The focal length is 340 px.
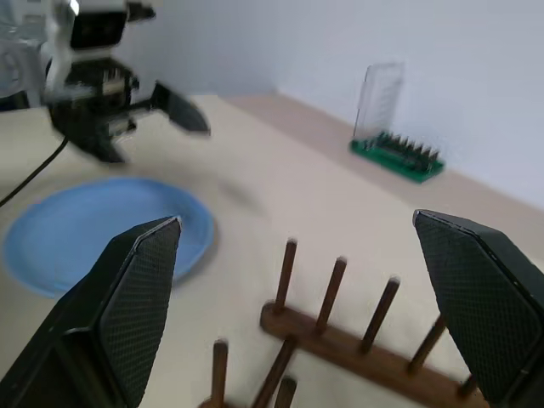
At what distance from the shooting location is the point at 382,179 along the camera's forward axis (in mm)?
564

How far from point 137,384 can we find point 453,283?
76 mm

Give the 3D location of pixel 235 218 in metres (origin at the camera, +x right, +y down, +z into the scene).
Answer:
(-0.039, 0.018, 0.406)

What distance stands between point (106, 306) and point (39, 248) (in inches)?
12.61

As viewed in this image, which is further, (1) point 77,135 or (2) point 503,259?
(1) point 77,135

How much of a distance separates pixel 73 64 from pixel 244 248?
9.01 inches

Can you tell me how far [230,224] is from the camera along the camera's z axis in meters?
0.395

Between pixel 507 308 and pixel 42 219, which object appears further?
pixel 42 219

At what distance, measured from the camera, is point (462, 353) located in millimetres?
78

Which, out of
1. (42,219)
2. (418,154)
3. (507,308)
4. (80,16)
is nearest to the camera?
(507,308)

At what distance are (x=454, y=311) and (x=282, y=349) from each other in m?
0.204

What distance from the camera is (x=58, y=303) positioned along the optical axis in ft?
0.198

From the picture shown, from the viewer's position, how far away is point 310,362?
0.262 metres

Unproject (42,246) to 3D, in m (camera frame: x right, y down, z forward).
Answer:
(-0.217, 0.041, 0.319)

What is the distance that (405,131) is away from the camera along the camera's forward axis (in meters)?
0.684

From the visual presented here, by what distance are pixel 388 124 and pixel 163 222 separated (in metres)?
0.698

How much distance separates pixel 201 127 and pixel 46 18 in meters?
0.143

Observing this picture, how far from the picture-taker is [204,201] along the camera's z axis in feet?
1.407

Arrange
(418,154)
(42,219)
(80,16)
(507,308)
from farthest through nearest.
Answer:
(418,154) → (42,219) → (80,16) → (507,308)

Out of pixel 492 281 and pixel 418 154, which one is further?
pixel 418 154

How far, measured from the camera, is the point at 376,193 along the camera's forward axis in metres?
0.514

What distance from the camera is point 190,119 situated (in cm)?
31.6

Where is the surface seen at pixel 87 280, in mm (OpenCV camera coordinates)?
(-34, 15, 64)
